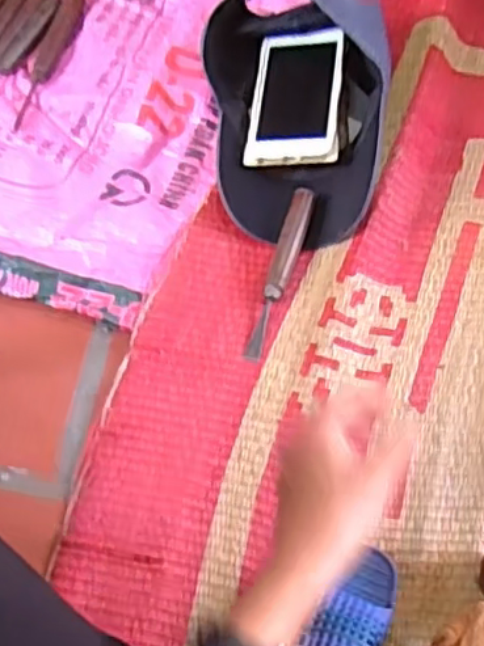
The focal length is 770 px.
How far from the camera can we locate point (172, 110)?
0.813 meters

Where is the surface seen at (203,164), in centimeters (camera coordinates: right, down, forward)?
(-3.6, -15.4, 78.8)

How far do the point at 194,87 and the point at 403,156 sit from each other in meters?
0.228

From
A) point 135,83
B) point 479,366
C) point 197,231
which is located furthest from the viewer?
point 135,83

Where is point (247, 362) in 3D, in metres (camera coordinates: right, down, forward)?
(0.005, 0.036, 0.689)

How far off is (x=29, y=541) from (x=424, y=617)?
326 mm

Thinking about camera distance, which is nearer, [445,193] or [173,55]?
[445,193]

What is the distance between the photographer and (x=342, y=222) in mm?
727

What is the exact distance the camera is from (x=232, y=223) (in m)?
0.749

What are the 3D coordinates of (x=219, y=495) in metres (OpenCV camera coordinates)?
(-0.019, 0.146, 0.635)

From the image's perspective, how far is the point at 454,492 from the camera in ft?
2.055

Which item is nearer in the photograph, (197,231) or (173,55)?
(197,231)

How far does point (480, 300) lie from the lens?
703 mm

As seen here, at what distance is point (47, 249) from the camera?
0.741 m

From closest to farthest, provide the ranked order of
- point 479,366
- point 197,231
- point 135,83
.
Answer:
point 479,366
point 197,231
point 135,83

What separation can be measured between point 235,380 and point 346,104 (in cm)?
30.0

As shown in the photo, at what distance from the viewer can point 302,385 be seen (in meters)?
0.666

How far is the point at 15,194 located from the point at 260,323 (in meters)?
0.278

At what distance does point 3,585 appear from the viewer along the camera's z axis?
13.40 inches

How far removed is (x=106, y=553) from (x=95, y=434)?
0.352 feet

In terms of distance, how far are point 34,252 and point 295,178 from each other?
0.833 feet

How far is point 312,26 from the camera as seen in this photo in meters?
0.794
